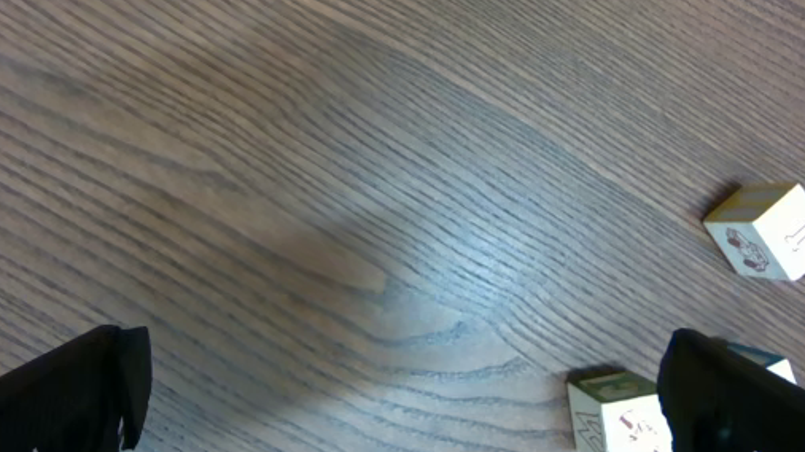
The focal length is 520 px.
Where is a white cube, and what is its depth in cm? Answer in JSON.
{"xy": [773, 236], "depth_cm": 21.3}
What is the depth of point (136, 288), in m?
0.206
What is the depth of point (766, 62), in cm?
25.8
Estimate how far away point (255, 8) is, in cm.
22.5
